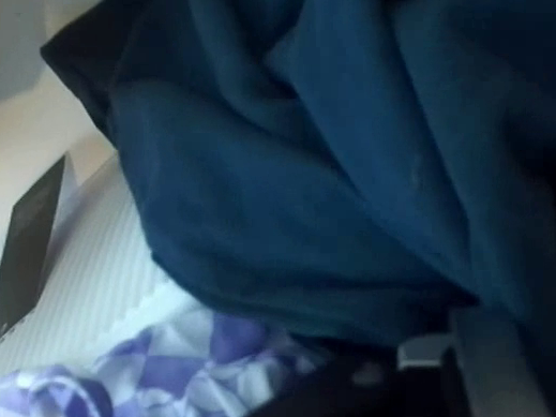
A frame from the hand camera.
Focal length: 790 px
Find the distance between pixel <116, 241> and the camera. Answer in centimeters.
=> 27.9 centimeters, roughly.
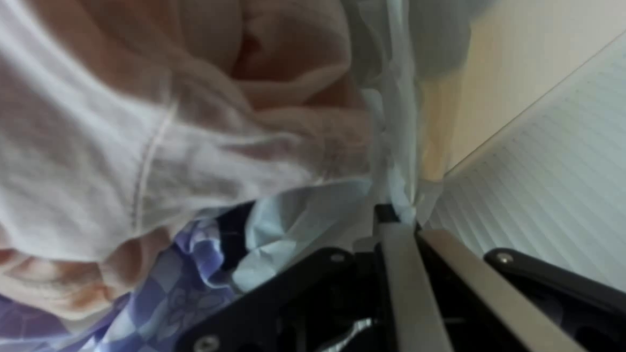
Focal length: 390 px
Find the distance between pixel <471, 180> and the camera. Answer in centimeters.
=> 20.6 centimeters, roughly.
